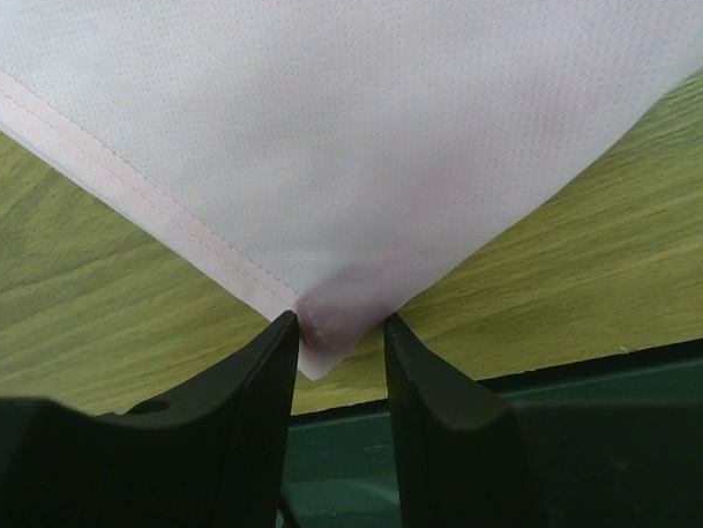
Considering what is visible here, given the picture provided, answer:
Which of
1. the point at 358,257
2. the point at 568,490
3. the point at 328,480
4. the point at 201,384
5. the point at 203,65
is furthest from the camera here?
the point at 328,480

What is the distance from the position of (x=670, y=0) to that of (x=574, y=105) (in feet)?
0.081

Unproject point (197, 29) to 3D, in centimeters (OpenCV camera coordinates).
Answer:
(-3.8, -5.7, 11.0)

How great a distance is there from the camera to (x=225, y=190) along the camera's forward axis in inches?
5.31

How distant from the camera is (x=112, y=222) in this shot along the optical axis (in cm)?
15.2

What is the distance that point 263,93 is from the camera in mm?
116

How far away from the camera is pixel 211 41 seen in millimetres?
111

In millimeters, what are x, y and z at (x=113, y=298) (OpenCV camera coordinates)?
(-91, 13, 173)

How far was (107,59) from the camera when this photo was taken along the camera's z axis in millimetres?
119

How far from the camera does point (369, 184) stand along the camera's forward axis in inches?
4.93

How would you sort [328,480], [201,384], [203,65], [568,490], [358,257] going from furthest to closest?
[328,480]
[358,257]
[203,65]
[201,384]
[568,490]

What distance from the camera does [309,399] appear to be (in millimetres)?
183

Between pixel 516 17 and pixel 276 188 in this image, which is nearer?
pixel 516 17

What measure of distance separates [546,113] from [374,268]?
0.208ft

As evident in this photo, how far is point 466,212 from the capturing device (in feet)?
0.405

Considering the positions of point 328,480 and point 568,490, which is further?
point 328,480

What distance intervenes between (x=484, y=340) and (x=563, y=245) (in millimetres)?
42

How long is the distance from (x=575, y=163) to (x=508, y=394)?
88 mm

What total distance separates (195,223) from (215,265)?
16 mm

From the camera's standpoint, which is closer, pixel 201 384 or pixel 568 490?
pixel 568 490

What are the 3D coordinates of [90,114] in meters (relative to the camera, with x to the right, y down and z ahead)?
(-0.075, -0.043, 0.129)

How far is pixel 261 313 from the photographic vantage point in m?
0.159
